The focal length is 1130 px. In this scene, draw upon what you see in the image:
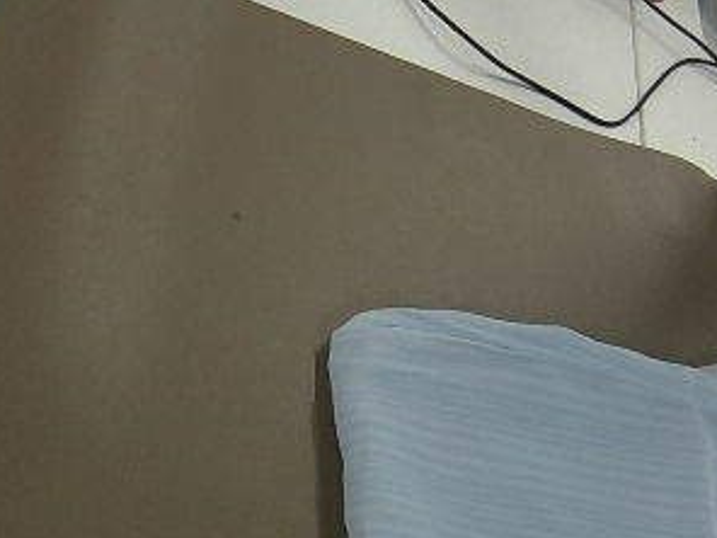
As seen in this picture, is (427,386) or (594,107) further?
(594,107)

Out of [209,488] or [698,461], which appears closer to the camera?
[209,488]

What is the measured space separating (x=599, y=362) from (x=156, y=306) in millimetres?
186

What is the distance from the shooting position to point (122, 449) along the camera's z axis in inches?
14.37

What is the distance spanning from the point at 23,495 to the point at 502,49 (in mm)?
487

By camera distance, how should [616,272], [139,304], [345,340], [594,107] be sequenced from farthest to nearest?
[594,107] → [616,272] → [345,340] → [139,304]

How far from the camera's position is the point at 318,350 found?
422 mm

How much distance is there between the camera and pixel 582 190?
1.749ft

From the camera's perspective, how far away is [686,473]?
0.47 metres

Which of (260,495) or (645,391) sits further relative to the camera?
(645,391)

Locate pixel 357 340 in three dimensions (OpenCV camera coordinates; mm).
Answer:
(-1, 27, 427)

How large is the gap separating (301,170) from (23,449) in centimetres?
17.1

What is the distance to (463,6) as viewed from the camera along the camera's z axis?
2.429 ft

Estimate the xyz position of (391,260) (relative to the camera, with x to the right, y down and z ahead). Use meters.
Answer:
(0.013, -0.003, 0.461)

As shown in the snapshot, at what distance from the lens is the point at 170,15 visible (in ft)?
1.56

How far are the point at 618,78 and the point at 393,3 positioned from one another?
166 mm

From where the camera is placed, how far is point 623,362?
0.48m

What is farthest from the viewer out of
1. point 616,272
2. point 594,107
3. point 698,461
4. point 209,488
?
point 594,107

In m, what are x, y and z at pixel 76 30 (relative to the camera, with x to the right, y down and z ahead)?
(-0.112, -0.095, 0.449)

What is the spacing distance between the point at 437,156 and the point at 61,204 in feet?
0.57

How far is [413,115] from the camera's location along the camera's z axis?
0.51 m

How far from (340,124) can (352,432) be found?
14.5 centimetres

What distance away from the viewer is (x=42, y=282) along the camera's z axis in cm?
38.4
